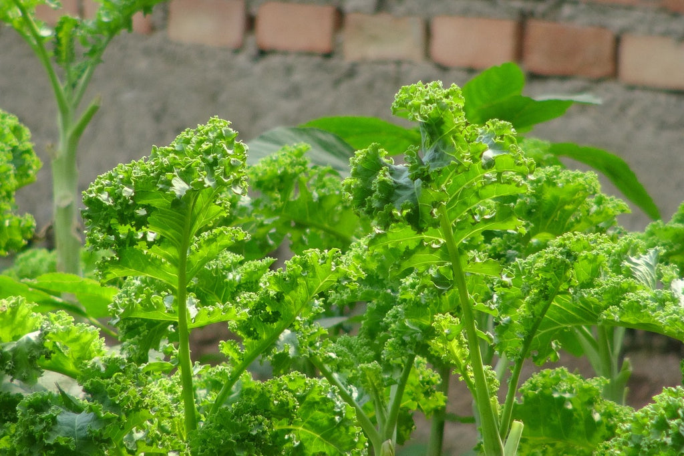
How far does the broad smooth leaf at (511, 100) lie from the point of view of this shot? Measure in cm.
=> ~163.0 centimetres
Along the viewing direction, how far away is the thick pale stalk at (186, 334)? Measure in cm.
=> ~112.4 centimetres
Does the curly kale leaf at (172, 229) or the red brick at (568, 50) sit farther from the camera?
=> The red brick
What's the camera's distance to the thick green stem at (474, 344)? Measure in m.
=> ~1.108 metres
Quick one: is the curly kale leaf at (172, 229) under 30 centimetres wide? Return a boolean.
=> True
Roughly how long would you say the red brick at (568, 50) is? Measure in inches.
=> ~9.2 inches
